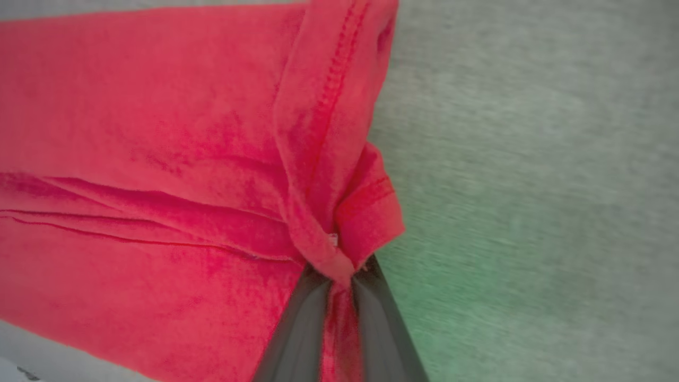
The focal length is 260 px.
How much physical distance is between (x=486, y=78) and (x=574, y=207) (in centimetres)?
5.8

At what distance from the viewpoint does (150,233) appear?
117 millimetres

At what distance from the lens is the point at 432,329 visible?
108mm

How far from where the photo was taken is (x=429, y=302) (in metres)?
0.106

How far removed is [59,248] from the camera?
14.0 cm

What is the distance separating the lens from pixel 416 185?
10.1cm

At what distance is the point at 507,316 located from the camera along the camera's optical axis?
0.103 m

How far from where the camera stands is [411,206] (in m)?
0.102

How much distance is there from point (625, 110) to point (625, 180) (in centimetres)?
2.5

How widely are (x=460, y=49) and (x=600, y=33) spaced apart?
49 mm

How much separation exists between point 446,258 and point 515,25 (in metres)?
0.089

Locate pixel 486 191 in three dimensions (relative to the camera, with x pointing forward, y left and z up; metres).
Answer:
(0.098, -0.056, 0.000)

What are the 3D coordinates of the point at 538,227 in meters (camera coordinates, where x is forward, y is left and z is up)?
(0.097, -0.075, -0.014)

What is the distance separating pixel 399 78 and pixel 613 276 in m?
0.111

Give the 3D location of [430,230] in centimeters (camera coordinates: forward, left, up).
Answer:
(10.2, -3.6, -1.6)

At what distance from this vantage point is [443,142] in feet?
0.319

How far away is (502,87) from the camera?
9.3cm

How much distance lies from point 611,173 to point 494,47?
62mm
